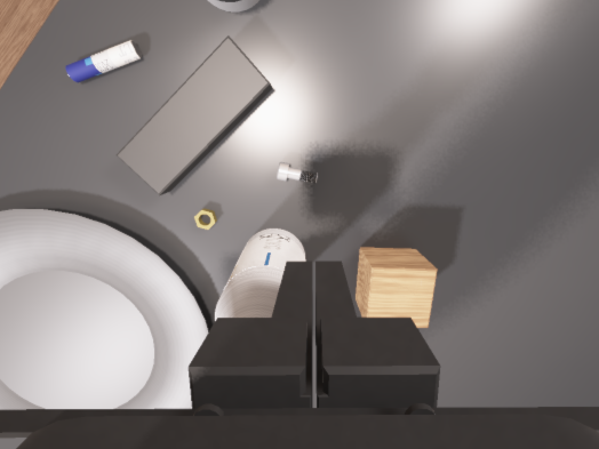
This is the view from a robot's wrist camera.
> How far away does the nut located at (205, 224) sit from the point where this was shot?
around 0.238 metres
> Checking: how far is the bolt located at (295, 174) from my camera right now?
around 0.222 metres
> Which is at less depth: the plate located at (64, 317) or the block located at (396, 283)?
the block
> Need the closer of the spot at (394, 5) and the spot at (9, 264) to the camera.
the spot at (394, 5)
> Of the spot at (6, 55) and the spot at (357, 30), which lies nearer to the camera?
the spot at (357, 30)
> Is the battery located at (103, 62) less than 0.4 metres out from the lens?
yes
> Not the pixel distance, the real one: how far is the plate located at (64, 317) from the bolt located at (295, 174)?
around 0.207 metres
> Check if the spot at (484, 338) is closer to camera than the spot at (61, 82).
no
